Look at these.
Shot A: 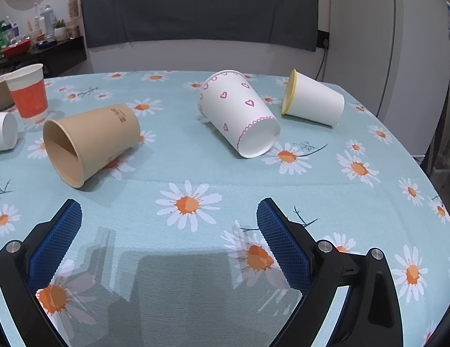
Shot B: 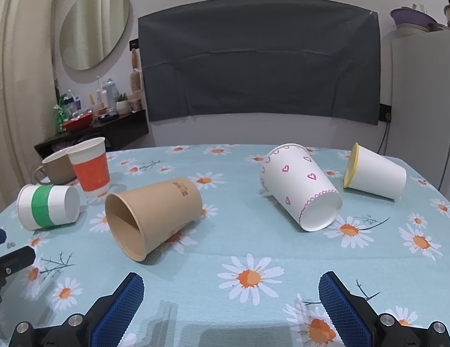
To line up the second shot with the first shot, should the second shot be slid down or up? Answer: up
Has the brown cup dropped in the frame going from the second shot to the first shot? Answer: no
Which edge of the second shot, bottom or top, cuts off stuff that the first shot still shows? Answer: bottom
